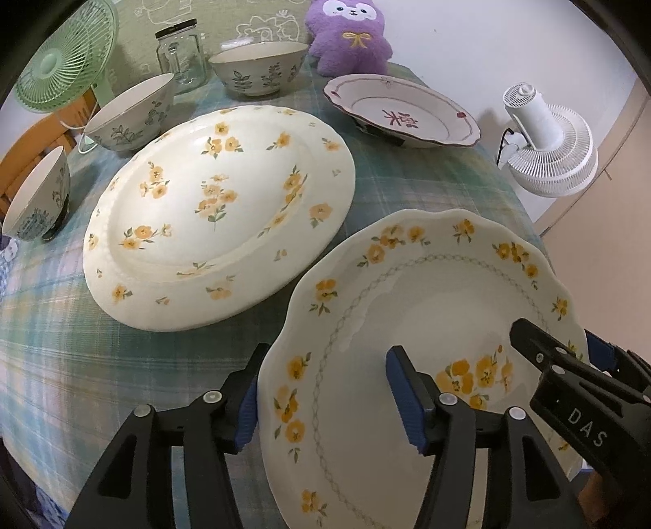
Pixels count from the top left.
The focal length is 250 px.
(1) Say how far the red-trimmed plate seen at column 402, row 114 is from the spot at column 355, row 425.
Solution: 30.8 centimetres
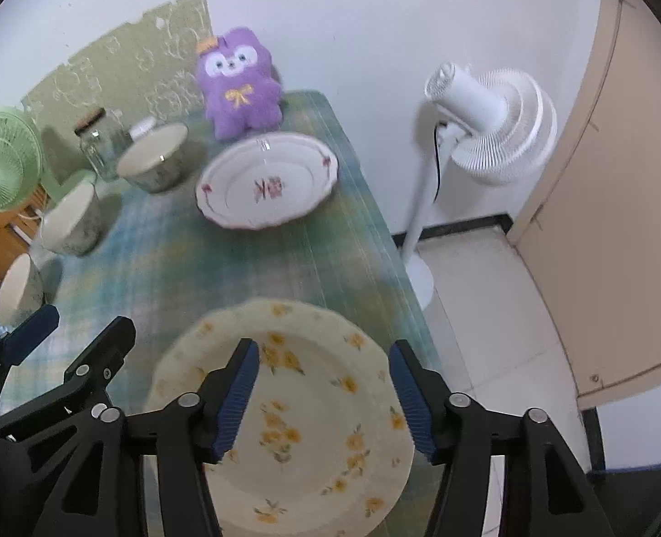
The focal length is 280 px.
(2) Say how far the white standing fan seen at column 489, row 129 is from the spot at column 410, row 299.
Solution: 43.4 centimetres
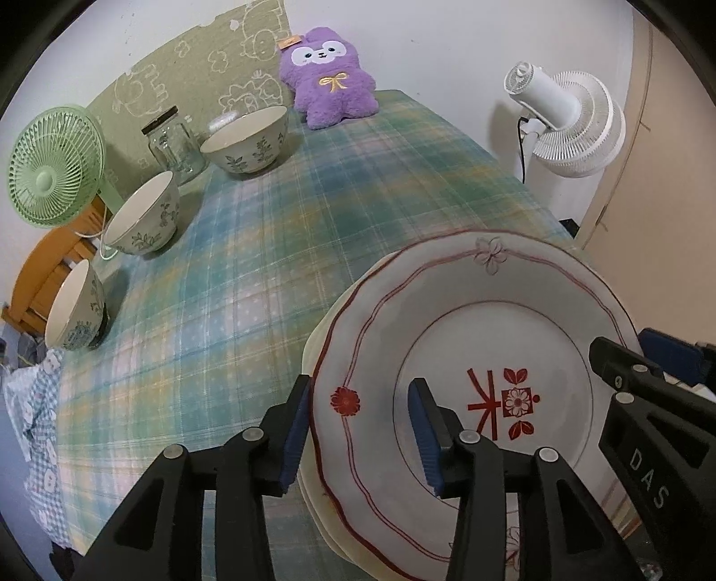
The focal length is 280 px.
(3) Say how far the purple plush toy seen at column 329, row 76 is from the spot at column 327, row 150.
Solution: 14.6 centimetres
